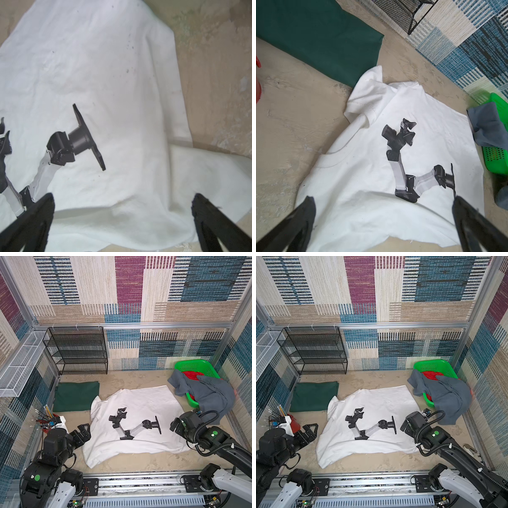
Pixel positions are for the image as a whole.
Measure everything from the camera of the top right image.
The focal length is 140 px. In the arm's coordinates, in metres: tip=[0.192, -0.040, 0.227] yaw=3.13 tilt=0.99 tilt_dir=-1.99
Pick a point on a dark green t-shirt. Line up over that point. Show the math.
Dark green t-shirt: at (312, 32)
Where the gripper would land: (322, 193)
Offset right in the image ≈ -0.079 m
Offset up in the image ≈ 0.326 m
Image right, in the arm's axes = (cos(yaw), sin(yaw)) = (cos(3.13), sin(3.13)) = (-1.000, 0.012)
Image up, in the arm's axes = (-sin(yaw), cos(yaw)) = (-0.012, -1.000)
Move = offset right · image right + offset up · image up = -0.079 · (-1.000, 0.012) + 0.326 · (-0.012, -1.000) = (0.075, -0.327) m
New position = tip + move = (0.192, -0.040) + (0.075, -0.327) = (0.267, -0.367) m
Distance to move = √(0.075² + (-0.327)²) = 0.335 m
Lined up before the move (within 0.02 m)? 0.335 ≥ 0.02, so no
